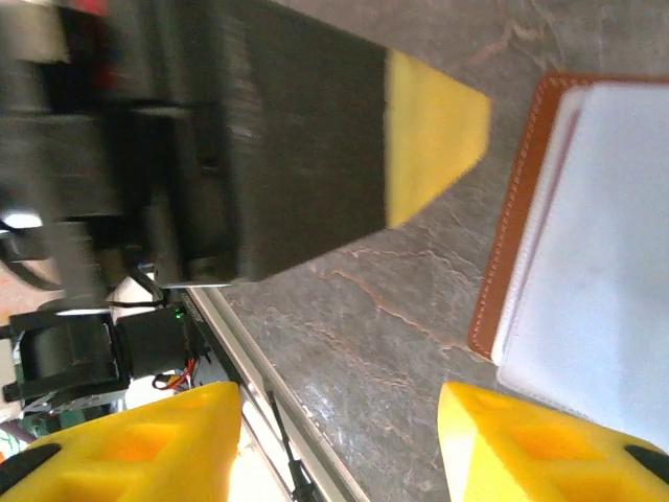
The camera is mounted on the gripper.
Prompt: Which sits further from the lens, the surface at (193, 384) or the surface at (168, 450)?
Response: The surface at (193, 384).

Prompt: How far does the camera sit from the surface at (216, 309)? (in inches)
Response: Around 14.6 inches.

Prompt: Can you tell how far the surface at (356, 160) is from the camera? (in inches)
Response: Around 3.3 inches.

Prompt: Check if the surface at (270, 211) is closer to camera than the surface at (346, 249). Return a boolean.
Response: True

Prompt: Report the depth value at the surface at (480, 418). (in inches)
Response: Around 2.8 inches.

